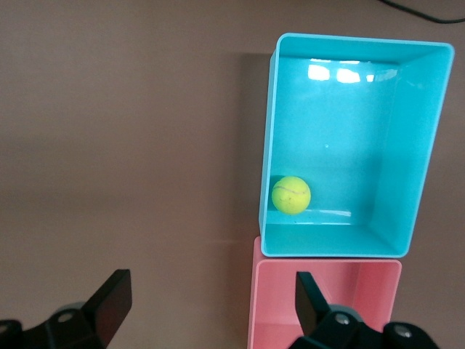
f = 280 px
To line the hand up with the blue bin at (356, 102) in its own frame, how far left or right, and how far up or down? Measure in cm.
It's 22 cm to the right and 15 cm up.
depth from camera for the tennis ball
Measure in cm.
About 46 cm.
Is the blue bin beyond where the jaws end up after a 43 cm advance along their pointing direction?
no
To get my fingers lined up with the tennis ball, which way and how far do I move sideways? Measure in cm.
Something like 11 cm to the right.
